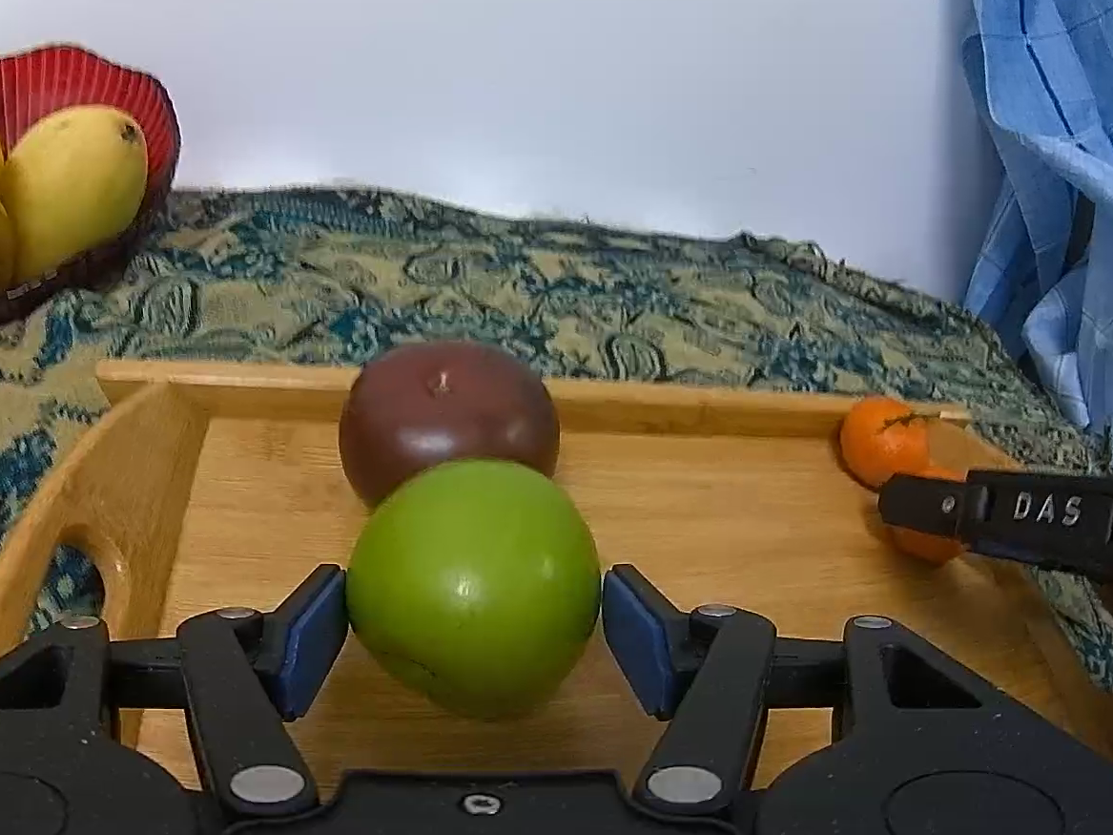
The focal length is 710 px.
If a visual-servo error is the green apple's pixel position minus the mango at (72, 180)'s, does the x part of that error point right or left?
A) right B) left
A
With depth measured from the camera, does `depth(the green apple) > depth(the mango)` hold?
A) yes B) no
B
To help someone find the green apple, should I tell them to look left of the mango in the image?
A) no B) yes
A
